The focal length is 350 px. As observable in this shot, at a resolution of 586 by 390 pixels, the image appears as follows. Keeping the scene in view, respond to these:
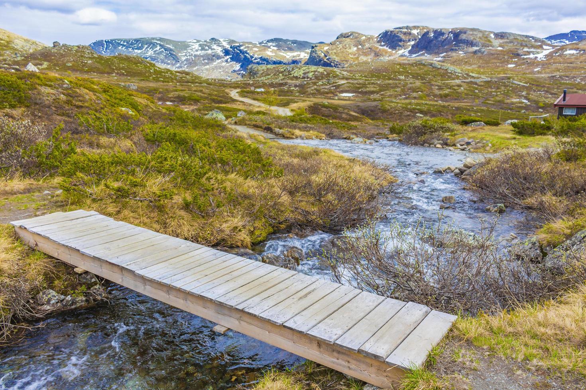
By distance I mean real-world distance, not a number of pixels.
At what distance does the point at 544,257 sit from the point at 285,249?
17.9 feet

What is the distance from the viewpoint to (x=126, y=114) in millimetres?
19031

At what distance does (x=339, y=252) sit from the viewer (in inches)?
338

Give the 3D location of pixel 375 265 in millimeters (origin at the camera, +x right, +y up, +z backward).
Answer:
(1394, -1198, -5980)

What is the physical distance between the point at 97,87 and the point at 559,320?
25.7m

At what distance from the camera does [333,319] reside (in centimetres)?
397

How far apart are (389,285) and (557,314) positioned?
226 cm

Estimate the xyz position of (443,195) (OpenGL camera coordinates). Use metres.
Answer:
(5.79, -0.04, -13.59)

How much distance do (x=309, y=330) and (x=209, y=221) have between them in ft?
18.1

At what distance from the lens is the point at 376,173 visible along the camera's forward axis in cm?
1602

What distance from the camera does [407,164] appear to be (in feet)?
68.6

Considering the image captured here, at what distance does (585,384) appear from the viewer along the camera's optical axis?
289 centimetres

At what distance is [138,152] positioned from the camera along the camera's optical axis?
1257 cm

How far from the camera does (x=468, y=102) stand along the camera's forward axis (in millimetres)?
73312

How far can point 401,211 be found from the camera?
1177cm

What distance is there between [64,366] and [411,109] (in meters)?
58.8

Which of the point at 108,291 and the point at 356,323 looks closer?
the point at 356,323

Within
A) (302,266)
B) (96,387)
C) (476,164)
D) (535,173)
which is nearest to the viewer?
(96,387)

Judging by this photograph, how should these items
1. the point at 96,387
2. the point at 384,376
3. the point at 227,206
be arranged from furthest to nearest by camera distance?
the point at 227,206 → the point at 96,387 → the point at 384,376

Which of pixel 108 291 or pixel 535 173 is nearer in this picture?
pixel 108 291

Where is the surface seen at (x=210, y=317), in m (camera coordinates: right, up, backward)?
(-1.08, -1.60, -4.59)

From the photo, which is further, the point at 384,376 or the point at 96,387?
the point at 96,387

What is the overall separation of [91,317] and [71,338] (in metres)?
0.55
